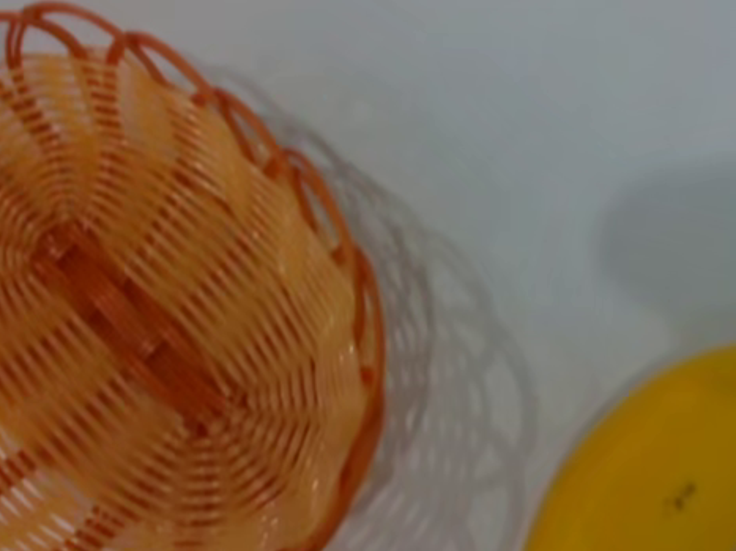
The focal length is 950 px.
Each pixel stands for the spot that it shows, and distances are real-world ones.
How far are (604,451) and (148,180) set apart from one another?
5.74 inches

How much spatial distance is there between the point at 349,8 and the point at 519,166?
74 mm

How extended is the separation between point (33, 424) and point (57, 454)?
0.040ft

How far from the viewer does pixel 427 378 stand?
0.239 meters

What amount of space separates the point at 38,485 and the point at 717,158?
18.8 centimetres

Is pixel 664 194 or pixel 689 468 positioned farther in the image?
pixel 664 194

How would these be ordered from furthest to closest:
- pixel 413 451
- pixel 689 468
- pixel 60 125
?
pixel 60 125 > pixel 413 451 > pixel 689 468

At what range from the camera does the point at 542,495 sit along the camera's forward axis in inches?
8.83

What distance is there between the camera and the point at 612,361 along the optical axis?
0.754ft

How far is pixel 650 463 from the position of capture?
19.2cm

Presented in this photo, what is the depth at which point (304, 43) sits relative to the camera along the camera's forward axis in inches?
11.11

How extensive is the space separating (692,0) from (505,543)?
0.149 meters

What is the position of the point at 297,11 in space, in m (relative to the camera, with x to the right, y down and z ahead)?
(-0.021, -0.079, 0.287)

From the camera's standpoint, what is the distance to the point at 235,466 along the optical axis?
239 millimetres

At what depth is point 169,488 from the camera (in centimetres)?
24.1

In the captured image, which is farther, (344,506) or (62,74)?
(62,74)

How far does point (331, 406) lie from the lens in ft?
0.745

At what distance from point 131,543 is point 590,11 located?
0.183 m

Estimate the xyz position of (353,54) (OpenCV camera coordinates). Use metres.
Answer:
(-0.004, -0.064, 0.277)

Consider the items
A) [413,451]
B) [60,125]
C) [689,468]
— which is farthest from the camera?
[60,125]

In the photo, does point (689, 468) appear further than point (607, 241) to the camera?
No

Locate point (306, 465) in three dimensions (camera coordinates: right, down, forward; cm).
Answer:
(-1.5, 4.5, 22.7)

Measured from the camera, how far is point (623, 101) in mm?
252
